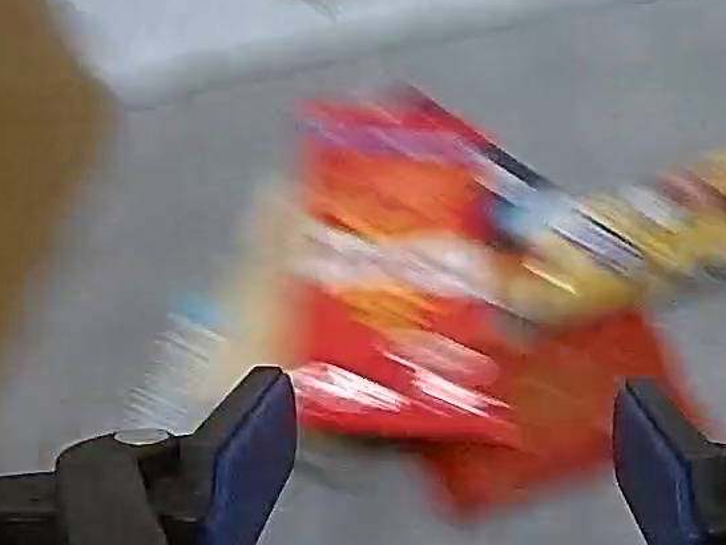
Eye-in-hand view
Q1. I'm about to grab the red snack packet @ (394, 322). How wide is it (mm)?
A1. 62 millimeters

